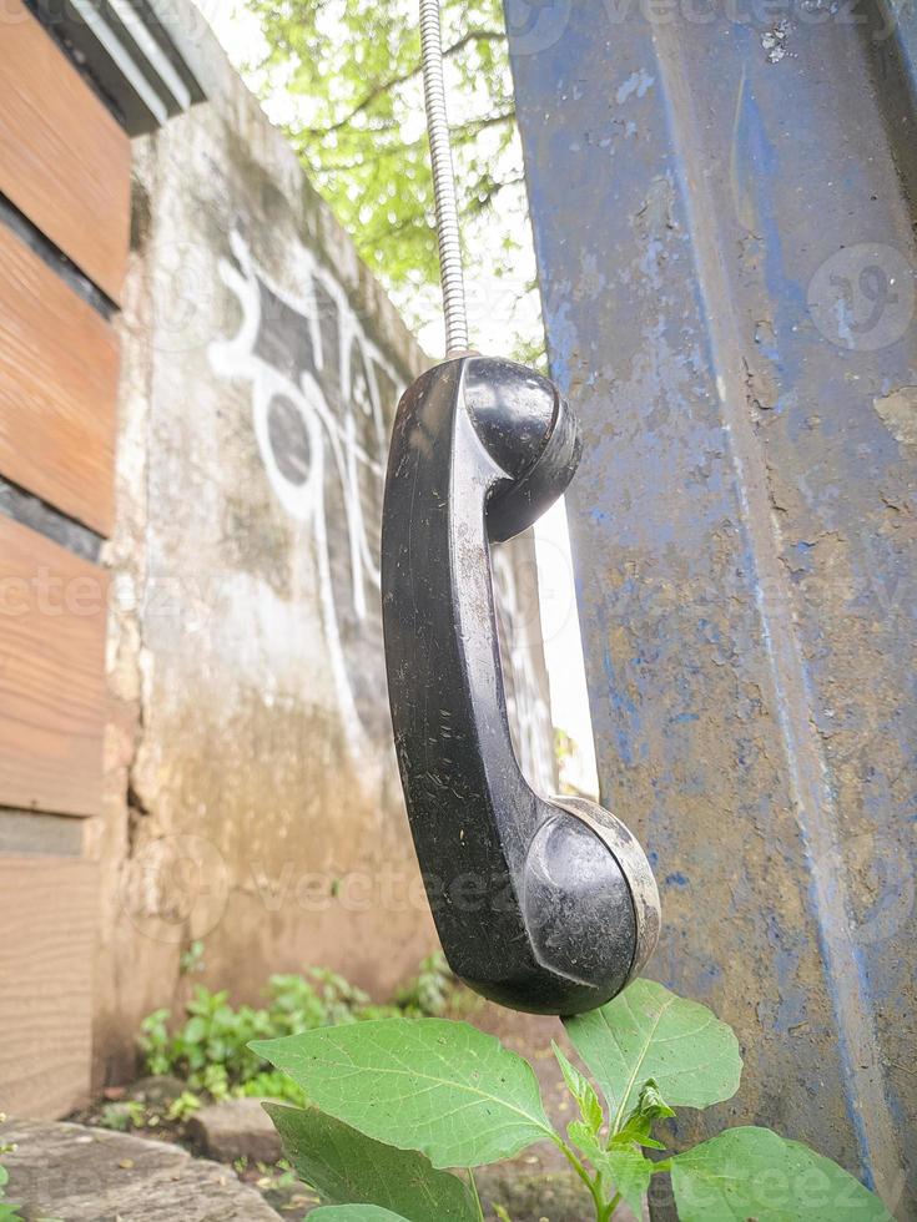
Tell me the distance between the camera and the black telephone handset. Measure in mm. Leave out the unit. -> 416
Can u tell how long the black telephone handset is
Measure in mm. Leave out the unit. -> 211
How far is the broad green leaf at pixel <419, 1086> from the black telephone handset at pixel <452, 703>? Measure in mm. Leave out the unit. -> 118
